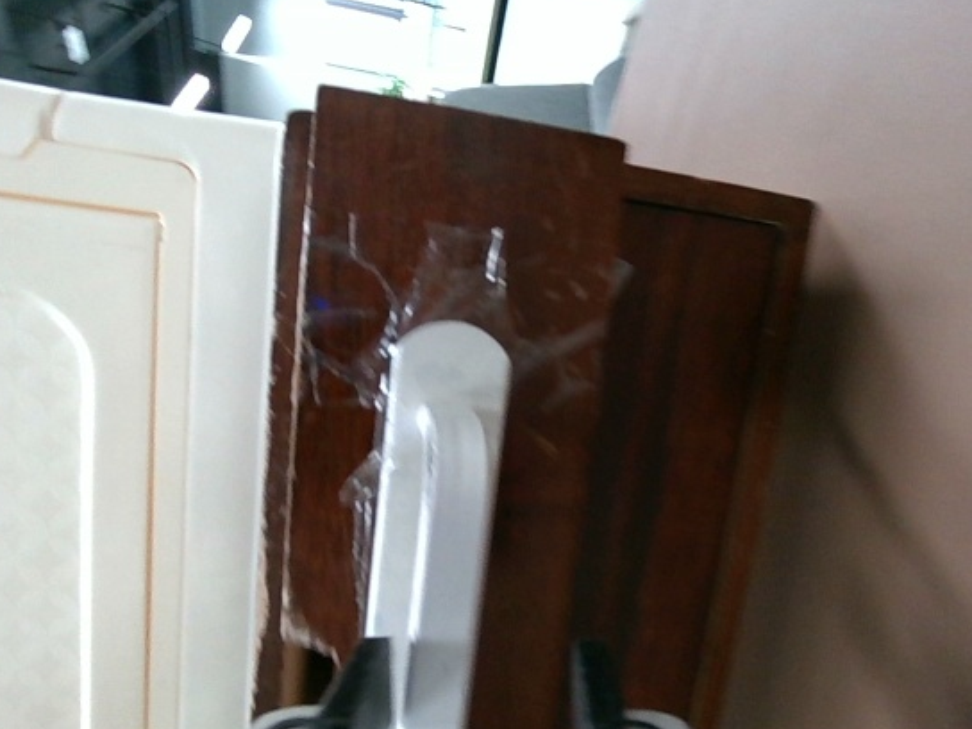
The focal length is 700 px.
<question>I want to touch the dark wood drawer near column 538, row 424. How should I move, in my own frame?</question>
<answer>1.7 centimetres to the right, then 4.0 centimetres up, then 5.9 centimetres forward.</answer>
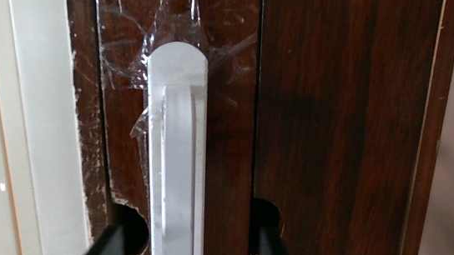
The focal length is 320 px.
<question>I want to touch the long white bar handle near column 177, row 163. How should I move, in my own frame?</question>
<answer>0.5 centimetres to the left, then 2.9 centimetres up, then 0.4 centimetres forward.</answer>
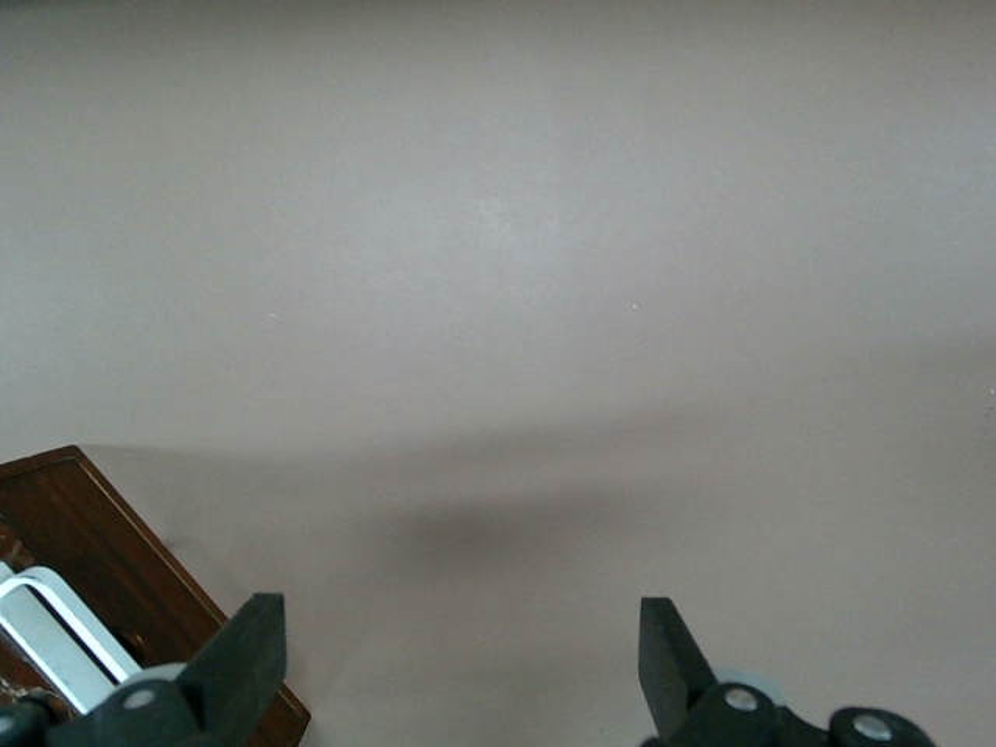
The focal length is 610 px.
<question>I want to touch the white bar handle near column 55, row 638. How should I move, in my own frame?</question>
<answer>29.7 centimetres to the left, then 16.6 centimetres down, then 23.1 centimetres forward.</answer>
